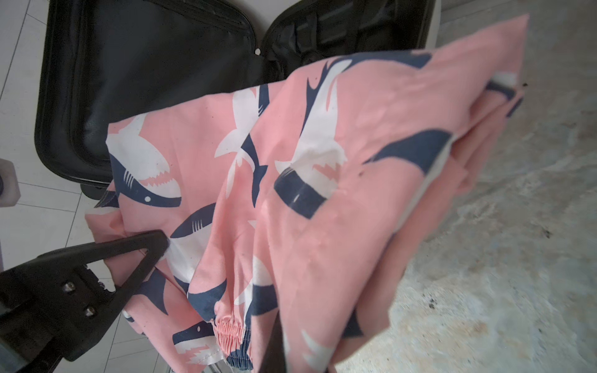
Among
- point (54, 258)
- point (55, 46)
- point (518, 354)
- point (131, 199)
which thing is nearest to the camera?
point (54, 258)

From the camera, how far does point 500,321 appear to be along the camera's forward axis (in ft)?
0.735

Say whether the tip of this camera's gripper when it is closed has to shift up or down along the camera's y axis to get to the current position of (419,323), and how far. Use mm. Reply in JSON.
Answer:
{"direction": "down", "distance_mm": 98}

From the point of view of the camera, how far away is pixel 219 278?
162mm

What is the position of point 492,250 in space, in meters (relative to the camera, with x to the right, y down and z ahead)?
(0.235, 0.053, 0.238)

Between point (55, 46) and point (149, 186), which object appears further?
point (55, 46)

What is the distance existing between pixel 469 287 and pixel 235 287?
0.270m

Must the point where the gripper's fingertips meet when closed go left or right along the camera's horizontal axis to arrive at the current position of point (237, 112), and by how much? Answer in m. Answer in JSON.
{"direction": "left", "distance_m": 0.038}

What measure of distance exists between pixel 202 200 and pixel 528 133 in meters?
0.357

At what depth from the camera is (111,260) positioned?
0.167 metres

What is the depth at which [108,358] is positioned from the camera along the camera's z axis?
0.535 meters

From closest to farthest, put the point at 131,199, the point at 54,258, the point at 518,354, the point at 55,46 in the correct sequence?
the point at 54,258, the point at 131,199, the point at 518,354, the point at 55,46

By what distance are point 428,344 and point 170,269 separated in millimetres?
309

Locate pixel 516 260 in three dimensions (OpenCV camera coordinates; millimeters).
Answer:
(247, 60, 225)

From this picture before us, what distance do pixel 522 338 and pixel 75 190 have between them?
760 mm

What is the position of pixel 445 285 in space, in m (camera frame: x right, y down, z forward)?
(0.197, 0.099, 0.260)

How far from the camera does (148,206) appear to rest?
178 mm

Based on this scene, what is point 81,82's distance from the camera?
0.379 metres

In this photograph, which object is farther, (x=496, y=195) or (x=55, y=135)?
(x=55, y=135)

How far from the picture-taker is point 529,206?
0.226 metres

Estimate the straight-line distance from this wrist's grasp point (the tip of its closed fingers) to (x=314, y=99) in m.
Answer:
0.100

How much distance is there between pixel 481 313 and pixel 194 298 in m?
0.305

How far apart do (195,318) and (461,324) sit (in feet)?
0.967

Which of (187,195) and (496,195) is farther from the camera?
(496,195)

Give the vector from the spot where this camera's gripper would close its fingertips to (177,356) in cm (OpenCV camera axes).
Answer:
(-9.5, 7.7, 8.8)

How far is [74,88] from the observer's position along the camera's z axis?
376 mm

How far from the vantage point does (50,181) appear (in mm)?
429
